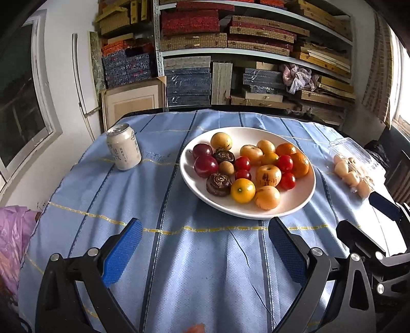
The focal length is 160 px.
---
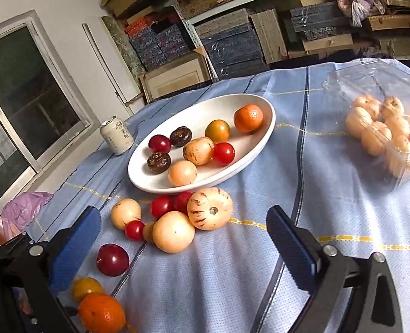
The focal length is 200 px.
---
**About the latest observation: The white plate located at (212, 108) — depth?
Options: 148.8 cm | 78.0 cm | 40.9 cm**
40.9 cm

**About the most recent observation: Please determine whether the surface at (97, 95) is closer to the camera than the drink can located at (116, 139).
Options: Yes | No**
No

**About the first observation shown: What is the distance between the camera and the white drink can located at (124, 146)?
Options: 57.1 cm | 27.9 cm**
27.9 cm

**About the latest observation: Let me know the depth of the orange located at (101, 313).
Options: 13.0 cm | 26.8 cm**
13.0 cm

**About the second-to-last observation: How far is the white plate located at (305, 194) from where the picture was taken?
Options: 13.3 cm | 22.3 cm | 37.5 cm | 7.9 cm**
22.3 cm

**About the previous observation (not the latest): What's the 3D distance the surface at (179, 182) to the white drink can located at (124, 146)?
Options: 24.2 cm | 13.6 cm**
13.6 cm

